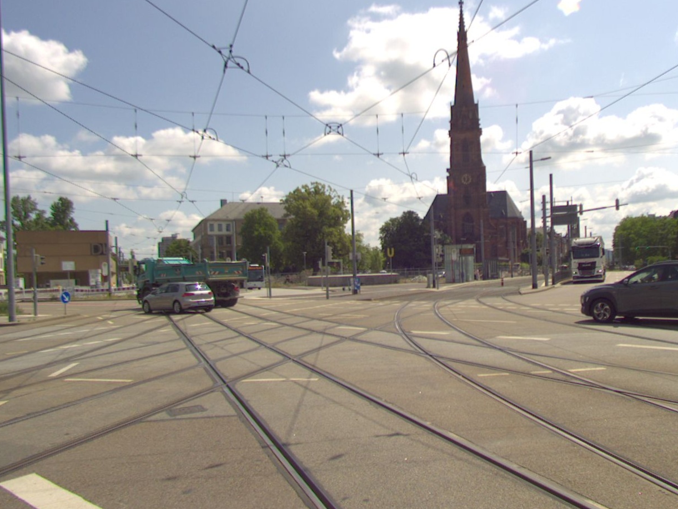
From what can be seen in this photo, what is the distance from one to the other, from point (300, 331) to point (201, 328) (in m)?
5.19

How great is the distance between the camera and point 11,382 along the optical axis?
1018cm

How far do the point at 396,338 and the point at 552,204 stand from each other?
34991 millimetres

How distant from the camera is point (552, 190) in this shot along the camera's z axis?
147ft

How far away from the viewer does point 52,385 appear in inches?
376

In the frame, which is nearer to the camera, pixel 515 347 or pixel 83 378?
pixel 83 378

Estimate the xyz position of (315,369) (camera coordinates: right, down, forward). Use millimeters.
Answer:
(-387, 1950, 9693)

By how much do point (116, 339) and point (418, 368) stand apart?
12288 mm

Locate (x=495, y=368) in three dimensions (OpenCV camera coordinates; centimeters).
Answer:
(255, 179, 871)

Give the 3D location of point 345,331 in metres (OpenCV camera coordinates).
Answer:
(0.23, 2.34, 17.39)

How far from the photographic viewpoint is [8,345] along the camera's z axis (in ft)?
60.2

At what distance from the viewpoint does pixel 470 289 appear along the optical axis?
61228 millimetres

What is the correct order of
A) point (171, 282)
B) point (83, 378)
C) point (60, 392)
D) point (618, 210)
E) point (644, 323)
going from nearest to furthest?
point (60, 392), point (83, 378), point (644, 323), point (171, 282), point (618, 210)

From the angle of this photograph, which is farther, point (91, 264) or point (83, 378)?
point (91, 264)

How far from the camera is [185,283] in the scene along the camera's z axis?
30881mm

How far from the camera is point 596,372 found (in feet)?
25.6

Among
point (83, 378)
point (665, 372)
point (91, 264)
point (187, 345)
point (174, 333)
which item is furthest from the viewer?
point (91, 264)

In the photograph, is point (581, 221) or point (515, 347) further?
point (581, 221)

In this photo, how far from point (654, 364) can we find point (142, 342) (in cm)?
1389

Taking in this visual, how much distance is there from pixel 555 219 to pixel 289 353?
115 ft

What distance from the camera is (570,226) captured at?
136 ft

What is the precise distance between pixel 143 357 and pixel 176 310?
13716mm

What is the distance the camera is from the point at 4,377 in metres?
10.8
